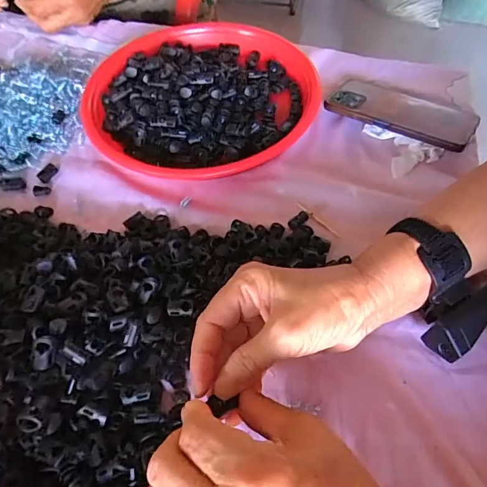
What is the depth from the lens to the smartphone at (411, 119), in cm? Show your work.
Edges: (334, 91), (474, 135)
Physical size across the view ≈ 16.7 cm
Size in pixels = √((474 - 334)² + (135 - 91)²) = 147 px
Focal length ≈ 400 px
Depth = focal length · physical size / size in pixels = 400 · 16.7 / 147 = 45.4 cm
